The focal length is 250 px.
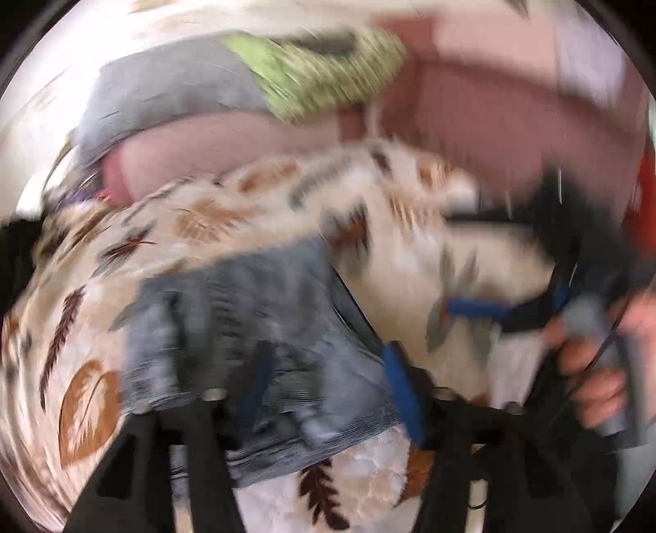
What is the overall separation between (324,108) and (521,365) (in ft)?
2.197

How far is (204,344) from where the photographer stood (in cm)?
16.5

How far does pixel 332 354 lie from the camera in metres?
0.183

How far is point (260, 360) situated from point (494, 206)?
0.152 meters

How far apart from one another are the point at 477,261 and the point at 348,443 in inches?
11.39

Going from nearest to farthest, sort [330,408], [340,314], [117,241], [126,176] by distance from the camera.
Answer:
1. [330,408]
2. [340,314]
3. [117,241]
4. [126,176]

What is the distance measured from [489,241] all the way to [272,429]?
39.4 centimetres

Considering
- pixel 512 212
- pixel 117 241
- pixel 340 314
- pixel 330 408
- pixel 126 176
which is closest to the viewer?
pixel 512 212

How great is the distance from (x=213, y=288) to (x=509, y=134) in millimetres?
688

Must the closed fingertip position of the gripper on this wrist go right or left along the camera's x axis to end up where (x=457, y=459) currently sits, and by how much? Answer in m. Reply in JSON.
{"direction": "right", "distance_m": 0.032}

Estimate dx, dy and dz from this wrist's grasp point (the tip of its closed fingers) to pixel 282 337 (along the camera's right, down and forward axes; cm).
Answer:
(-3.4, 0.7, 5.8)

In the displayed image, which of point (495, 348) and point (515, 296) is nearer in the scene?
point (495, 348)

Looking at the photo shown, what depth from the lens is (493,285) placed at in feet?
0.893

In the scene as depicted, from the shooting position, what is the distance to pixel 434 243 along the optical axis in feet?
1.104

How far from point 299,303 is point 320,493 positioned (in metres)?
0.161

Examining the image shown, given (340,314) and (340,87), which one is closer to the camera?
(340,314)

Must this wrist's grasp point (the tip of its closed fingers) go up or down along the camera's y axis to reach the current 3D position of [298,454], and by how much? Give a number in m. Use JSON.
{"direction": "down", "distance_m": 0.078}

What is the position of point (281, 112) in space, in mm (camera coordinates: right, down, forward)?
(-113, -420, 513)

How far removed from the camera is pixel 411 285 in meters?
0.283

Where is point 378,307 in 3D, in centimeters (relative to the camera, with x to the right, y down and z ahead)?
(5.5, 2.7, 26.4)

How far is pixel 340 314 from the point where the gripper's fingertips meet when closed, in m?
0.084

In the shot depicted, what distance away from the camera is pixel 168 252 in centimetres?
33.2

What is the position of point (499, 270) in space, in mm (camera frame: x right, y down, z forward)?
(242, -16, 292)

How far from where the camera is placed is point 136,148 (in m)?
0.445

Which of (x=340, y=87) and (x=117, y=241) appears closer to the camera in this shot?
(x=117, y=241)

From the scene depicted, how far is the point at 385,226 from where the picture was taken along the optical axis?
35.8 cm

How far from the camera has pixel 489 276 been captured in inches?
11.24
